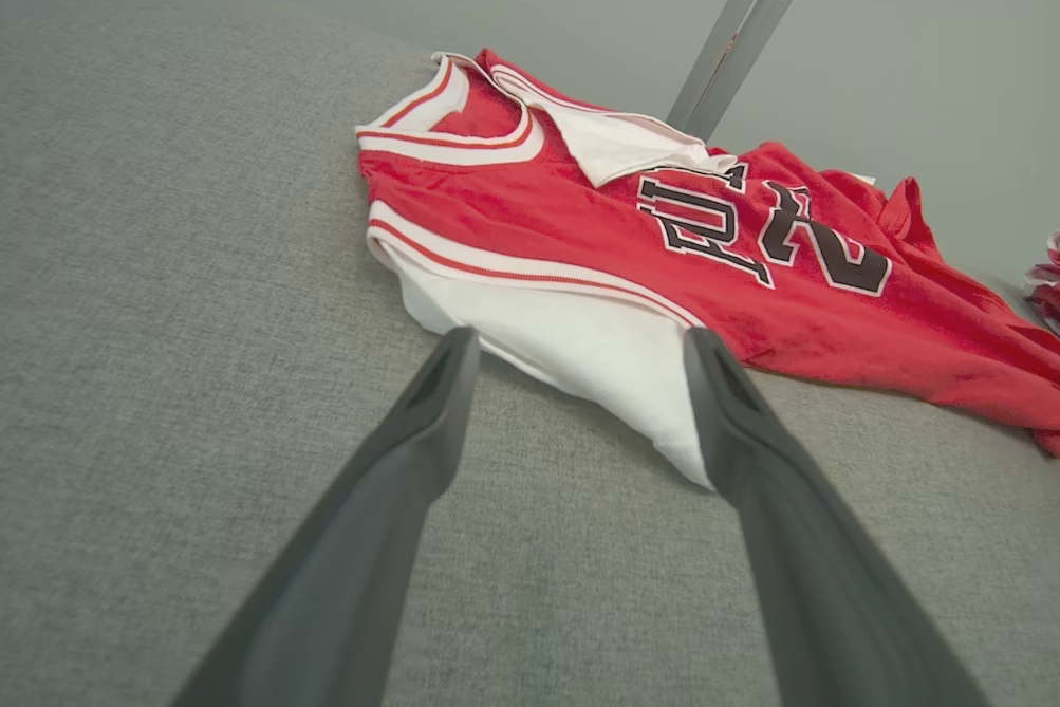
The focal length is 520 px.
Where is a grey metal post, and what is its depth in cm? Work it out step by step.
Position in the image: (744, 43)
Opposite edges: (717, 21), (763, 49)
Apparent size = sqrt((763 - 717)**2 + (49 - 21)**2) = 54 px
Real size ~ 7.1 cm
Distance = focal length * real size / apparent size = 520 * 7.1 / 54 = 68.4 cm
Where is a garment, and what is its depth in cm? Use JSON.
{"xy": [601, 258], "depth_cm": 23.2}
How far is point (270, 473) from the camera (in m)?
0.14
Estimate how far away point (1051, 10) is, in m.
0.62
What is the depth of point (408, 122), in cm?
26.0
